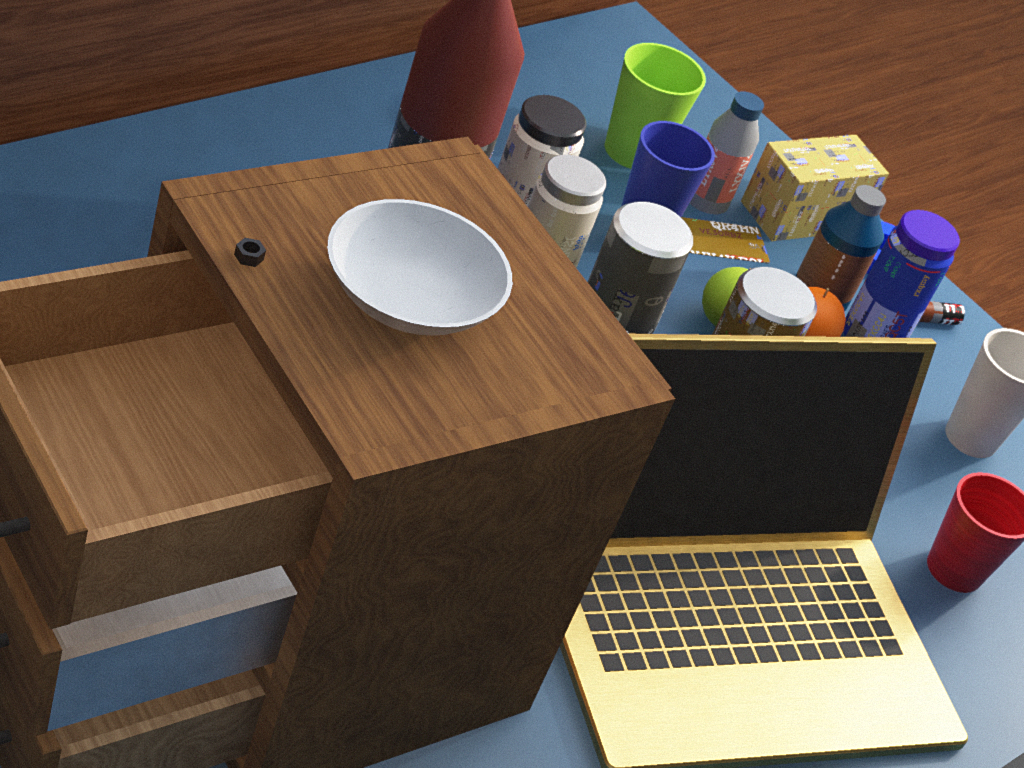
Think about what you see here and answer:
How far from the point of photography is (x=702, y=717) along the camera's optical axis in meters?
1.43

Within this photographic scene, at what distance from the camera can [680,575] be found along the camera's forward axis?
60.12 inches

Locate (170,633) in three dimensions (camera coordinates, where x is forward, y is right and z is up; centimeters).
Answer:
(113.1, -20.2, -14.8)

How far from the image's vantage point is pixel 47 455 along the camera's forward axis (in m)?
1.04

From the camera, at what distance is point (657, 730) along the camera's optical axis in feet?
4.62

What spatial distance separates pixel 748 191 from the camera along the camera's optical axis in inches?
75.97

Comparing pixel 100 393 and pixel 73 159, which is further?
pixel 73 159

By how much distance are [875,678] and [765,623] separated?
9.6 cm

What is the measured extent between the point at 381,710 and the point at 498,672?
95 millimetres

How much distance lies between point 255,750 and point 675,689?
0.35 metres

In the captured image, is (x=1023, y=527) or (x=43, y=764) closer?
(x=43, y=764)

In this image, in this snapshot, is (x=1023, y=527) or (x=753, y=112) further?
(x=753, y=112)

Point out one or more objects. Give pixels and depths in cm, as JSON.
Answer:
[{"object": "nut", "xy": [252, 248], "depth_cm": 117.4}, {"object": "can", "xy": [640, 264], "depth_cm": 166.8}]

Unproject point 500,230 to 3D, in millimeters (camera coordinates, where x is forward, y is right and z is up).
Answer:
(1260, -8, 101)

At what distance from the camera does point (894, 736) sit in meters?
1.47

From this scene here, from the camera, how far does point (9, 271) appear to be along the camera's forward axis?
158.2cm

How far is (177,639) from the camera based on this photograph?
114.0 centimetres

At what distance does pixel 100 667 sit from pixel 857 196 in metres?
0.93
